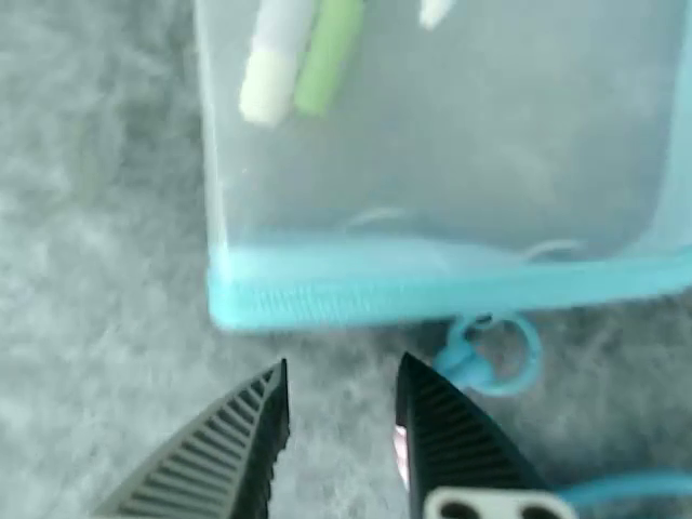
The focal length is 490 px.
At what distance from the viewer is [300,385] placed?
0.142 metres

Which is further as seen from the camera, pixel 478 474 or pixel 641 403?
pixel 641 403

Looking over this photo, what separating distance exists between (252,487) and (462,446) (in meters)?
0.035

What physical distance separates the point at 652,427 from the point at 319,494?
10.9cm

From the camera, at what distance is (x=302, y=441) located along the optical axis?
0.152m

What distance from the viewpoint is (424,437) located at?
0.083 meters

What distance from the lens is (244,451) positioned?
83 millimetres

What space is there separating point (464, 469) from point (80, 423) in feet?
0.393

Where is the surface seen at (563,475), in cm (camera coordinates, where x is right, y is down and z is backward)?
(7.5, 7.3, -16.4)

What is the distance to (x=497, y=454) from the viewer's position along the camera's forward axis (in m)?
0.079

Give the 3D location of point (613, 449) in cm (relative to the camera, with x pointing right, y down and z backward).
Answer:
(9.0, 6.3, -16.0)

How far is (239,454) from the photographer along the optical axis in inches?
3.23

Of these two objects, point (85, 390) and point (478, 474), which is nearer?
point (478, 474)

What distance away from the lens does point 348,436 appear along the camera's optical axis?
0.502 ft

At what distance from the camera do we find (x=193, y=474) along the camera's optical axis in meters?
0.077

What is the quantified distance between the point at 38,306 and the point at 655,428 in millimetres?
186

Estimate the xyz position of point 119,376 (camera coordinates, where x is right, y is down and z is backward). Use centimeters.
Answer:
(-6.1, 3.4, -13.9)

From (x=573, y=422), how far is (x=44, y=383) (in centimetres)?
15.7

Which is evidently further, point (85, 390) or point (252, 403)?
point (85, 390)

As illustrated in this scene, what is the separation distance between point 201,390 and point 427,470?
0.086 meters

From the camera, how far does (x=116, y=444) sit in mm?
150
